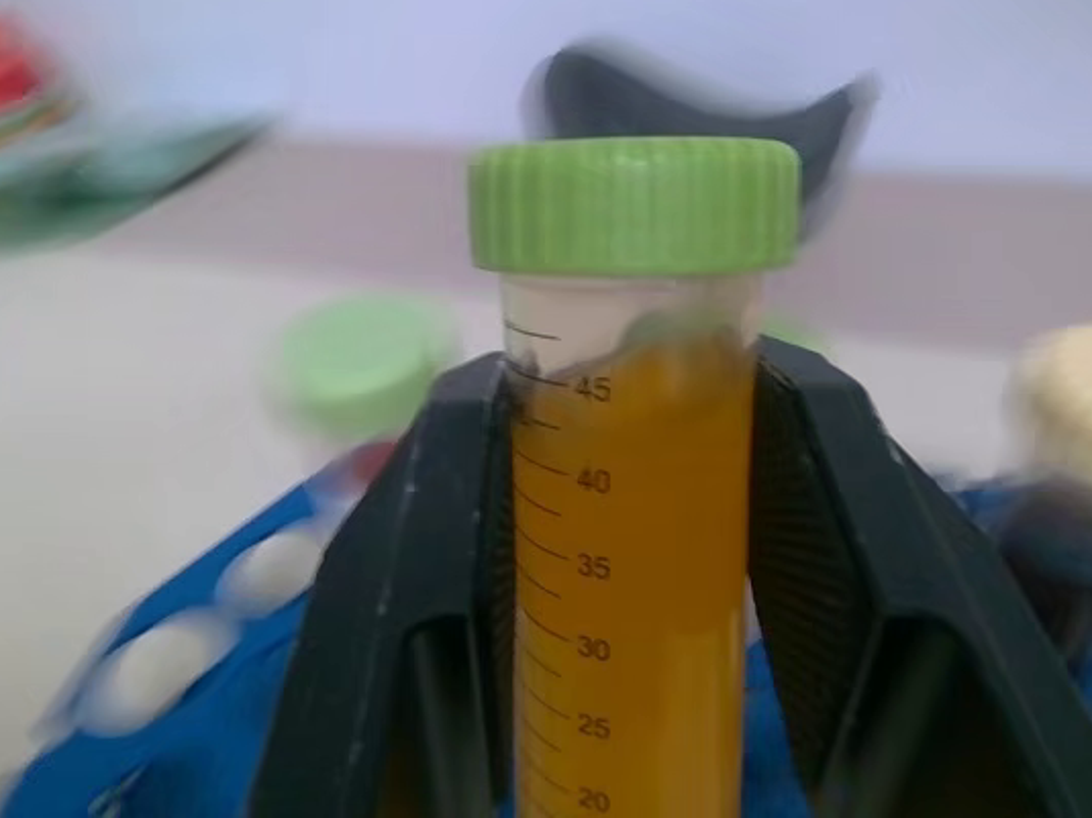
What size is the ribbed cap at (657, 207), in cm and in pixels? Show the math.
Real size: about 3.2 cm
Endpoints: (470, 207), (799, 207)
Apparent size = 799 - 470 = 329 px
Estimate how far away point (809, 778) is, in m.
0.070
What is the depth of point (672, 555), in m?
0.079
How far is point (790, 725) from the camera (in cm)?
7.5
